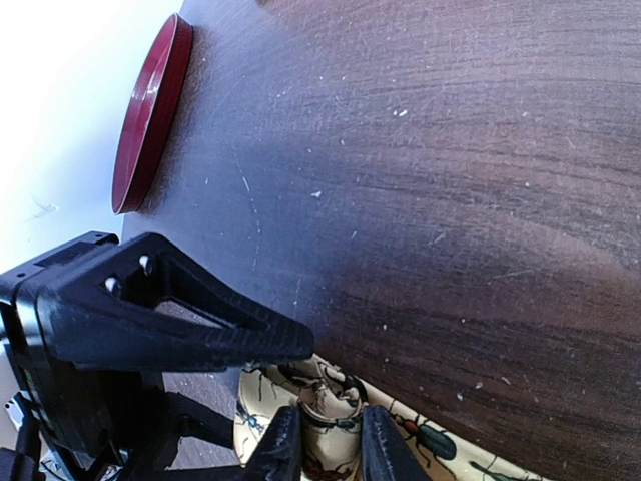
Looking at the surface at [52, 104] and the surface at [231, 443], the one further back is the surface at [52, 104].
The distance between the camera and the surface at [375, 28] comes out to 12.2 centimeters.
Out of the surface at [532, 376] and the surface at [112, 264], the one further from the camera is the surface at [112, 264].
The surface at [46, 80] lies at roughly 40.6 centimeters from the camera.
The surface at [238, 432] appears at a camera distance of 10.8 centimeters.
